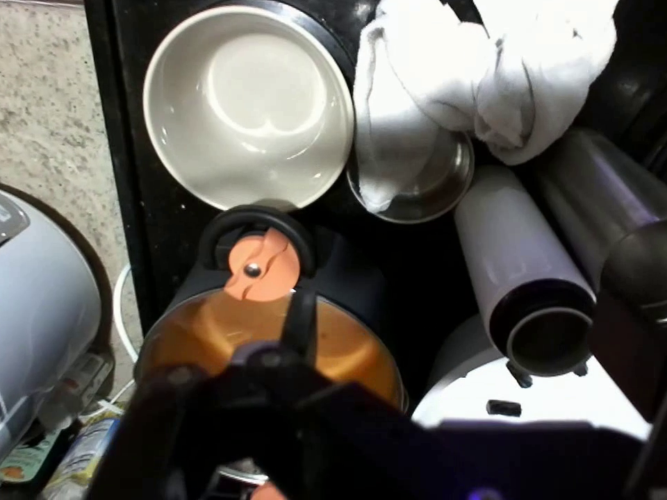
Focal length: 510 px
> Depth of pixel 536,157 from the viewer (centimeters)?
44.4 cm
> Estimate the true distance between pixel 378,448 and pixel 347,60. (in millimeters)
398 mm
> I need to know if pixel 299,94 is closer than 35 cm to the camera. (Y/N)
N
